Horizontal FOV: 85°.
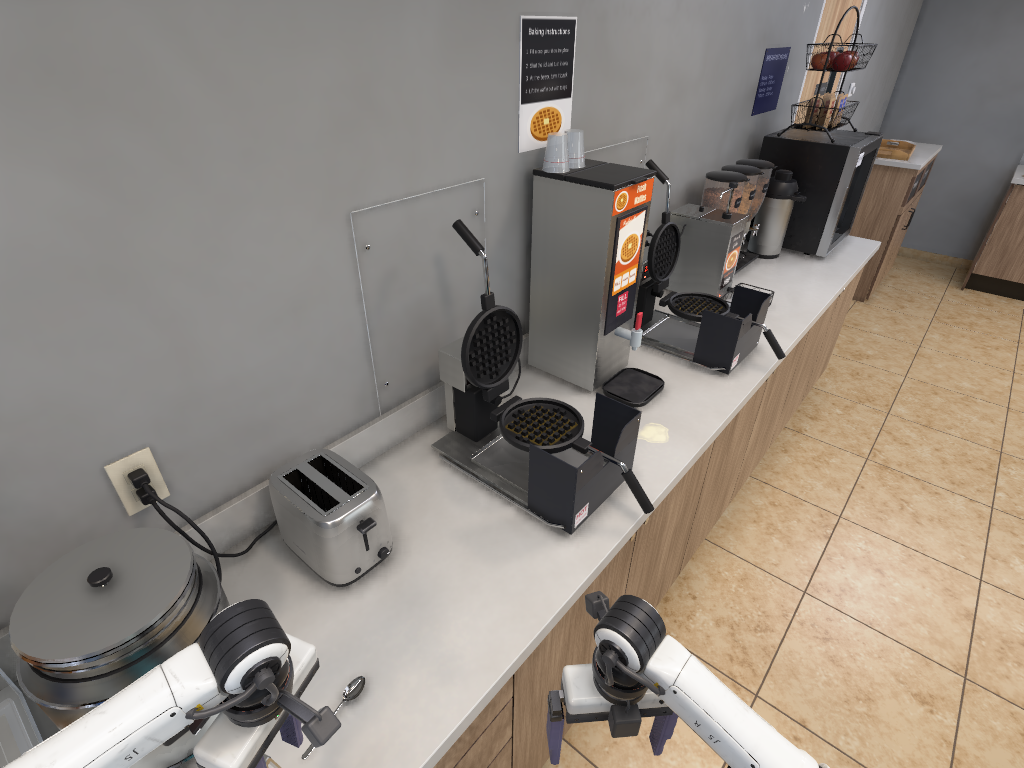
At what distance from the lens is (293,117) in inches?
38.42

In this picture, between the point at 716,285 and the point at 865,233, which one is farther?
the point at 865,233

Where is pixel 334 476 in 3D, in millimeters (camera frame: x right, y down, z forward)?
(-374, 195, 1168)

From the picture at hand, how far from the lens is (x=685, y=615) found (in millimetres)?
2079

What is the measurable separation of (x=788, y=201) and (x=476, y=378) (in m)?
1.977

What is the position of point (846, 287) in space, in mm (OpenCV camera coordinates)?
(1630, -470, 2702)

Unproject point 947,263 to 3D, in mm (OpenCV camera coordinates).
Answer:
(4034, -1116, 5137)

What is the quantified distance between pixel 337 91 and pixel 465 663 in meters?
1.057

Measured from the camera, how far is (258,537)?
1192mm

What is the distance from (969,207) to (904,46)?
149.1 centimetres

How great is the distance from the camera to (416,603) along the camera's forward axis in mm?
1072

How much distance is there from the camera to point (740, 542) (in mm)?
2374

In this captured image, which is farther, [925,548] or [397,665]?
[925,548]

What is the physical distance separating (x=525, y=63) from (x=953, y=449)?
2.983 meters

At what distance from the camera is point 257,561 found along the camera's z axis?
1.152m

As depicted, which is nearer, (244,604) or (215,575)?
(244,604)

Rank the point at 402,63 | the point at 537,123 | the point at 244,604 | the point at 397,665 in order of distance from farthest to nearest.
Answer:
1. the point at 537,123
2. the point at 402,63
3. the point at 397,665
4. the point at 244,604

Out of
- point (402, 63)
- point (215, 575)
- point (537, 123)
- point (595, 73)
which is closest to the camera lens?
point (215, 575)

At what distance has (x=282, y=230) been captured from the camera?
1.035 m

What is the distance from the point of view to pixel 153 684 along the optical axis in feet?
1.479

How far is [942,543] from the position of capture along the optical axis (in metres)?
2.379

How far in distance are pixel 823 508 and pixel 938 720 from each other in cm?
92.5

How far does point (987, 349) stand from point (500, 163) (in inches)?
161.11
